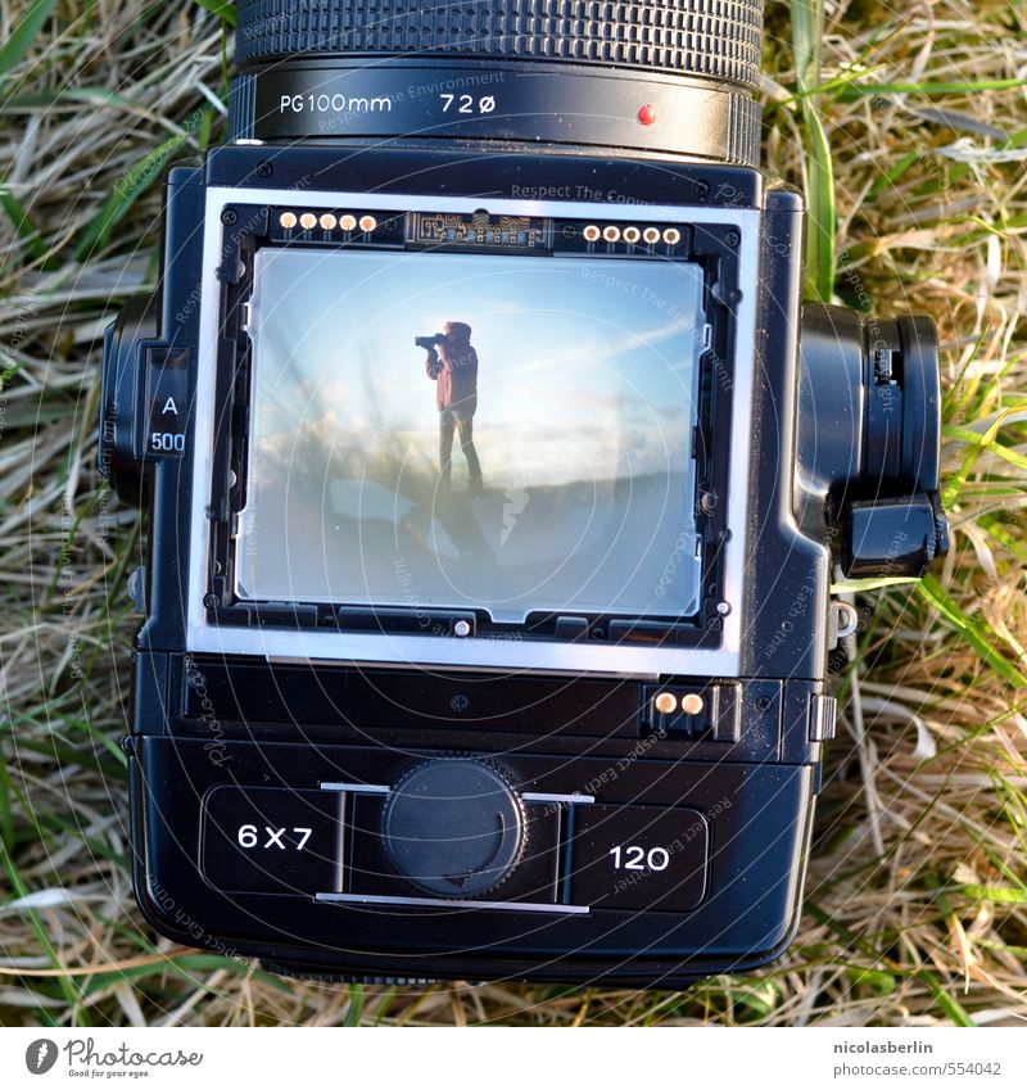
The breadth of the viewfinder screen at x=474, y=433 is about 7.0 centimetres.
The depth of the viewfinder screen at x=474, y=433 is 30.8 centimetres.
